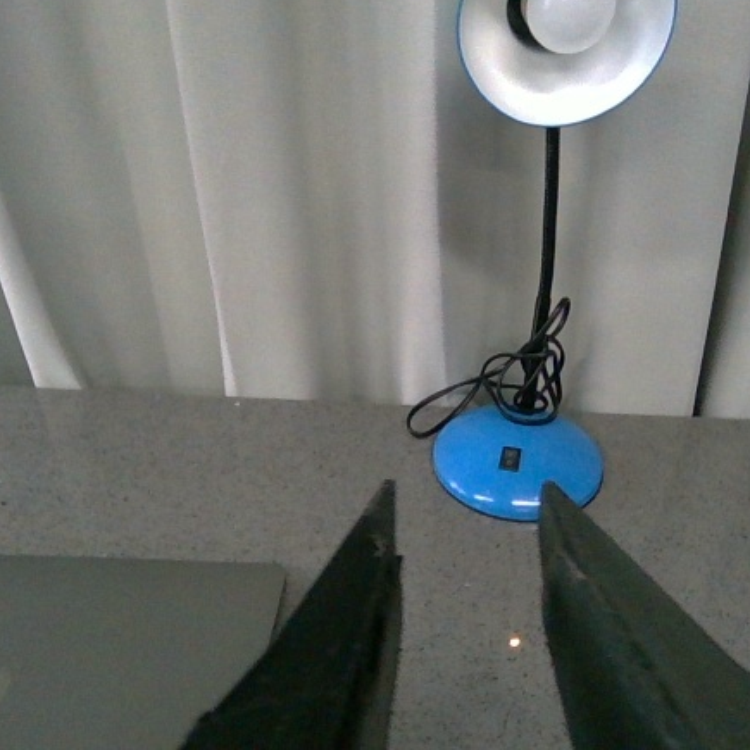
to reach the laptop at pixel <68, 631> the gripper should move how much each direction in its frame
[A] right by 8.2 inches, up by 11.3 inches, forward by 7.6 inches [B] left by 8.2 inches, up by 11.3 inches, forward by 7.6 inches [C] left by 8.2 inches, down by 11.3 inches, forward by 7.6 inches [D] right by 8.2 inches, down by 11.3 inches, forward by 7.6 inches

[C]

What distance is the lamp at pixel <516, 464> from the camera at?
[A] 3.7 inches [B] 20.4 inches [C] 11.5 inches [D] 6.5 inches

[B]

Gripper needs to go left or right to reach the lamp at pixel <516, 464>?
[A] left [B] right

[B]

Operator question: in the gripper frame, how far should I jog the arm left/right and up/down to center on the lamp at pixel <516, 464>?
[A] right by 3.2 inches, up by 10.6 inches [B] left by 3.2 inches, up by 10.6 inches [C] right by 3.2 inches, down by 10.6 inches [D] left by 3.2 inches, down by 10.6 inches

[C]

